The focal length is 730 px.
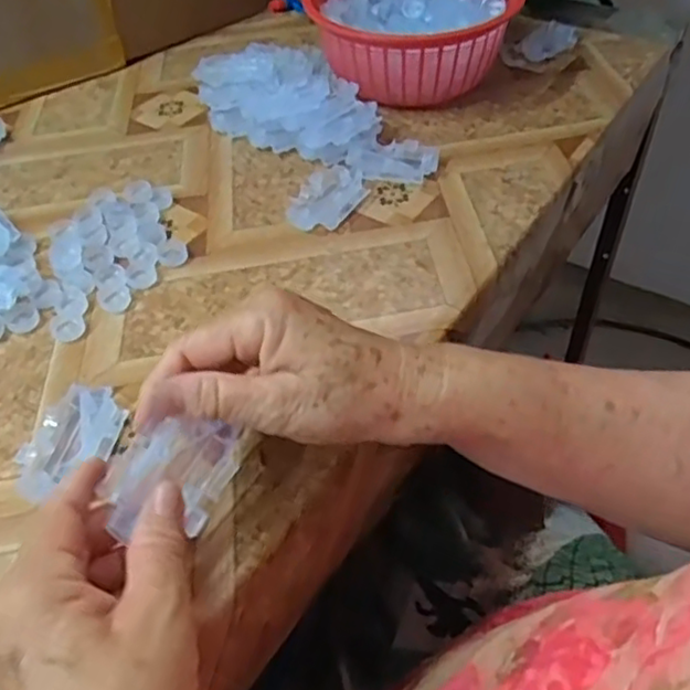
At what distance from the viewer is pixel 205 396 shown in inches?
12.39

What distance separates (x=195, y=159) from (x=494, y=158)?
0.808 feet

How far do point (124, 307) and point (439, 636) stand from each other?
0.304 meters

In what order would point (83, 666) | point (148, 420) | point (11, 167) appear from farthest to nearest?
point (11, 167) > point (148, 420) > point (83, 666)

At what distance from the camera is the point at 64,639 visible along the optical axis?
0.241m

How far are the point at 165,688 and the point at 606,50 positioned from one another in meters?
0.724

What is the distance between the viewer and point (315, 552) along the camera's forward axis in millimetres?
378

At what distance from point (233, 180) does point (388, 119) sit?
0.161 meters

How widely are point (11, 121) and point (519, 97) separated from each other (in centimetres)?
47.2

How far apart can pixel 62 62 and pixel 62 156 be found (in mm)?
152

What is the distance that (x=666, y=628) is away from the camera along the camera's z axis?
0.927 ft

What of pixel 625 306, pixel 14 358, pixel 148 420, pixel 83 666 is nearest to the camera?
pixel 83 666

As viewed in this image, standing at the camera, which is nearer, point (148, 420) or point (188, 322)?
point (148, 420)

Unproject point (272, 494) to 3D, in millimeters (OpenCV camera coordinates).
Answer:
(-37, 74, 372)

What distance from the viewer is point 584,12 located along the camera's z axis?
80.6cm

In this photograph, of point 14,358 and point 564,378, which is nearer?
point 564,378

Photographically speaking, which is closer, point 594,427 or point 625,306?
point 594,427

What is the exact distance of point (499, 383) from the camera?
332 millimetres

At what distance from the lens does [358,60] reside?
0.621 metres

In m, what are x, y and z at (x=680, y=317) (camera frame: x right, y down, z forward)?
(0.720, -0.062, 1.604)

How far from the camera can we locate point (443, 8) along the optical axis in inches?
26.94

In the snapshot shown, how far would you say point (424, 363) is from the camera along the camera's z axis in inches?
13.01

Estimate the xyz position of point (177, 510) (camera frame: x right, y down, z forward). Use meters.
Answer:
(-0.067, 0.066, 0.295)
